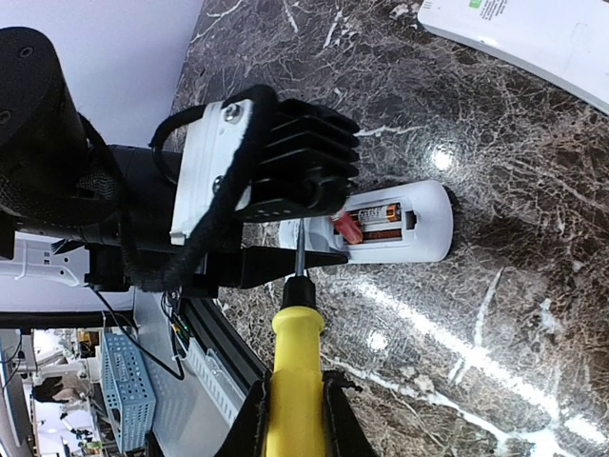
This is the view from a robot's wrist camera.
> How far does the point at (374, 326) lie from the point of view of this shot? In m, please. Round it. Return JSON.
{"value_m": 0.21}
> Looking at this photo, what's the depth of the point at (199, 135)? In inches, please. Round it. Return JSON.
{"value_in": 5}
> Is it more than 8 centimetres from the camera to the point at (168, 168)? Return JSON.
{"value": true}
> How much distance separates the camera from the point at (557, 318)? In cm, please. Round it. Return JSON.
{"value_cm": 12}
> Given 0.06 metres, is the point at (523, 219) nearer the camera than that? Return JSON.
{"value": false}
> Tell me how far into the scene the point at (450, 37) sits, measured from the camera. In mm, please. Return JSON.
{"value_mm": 162}
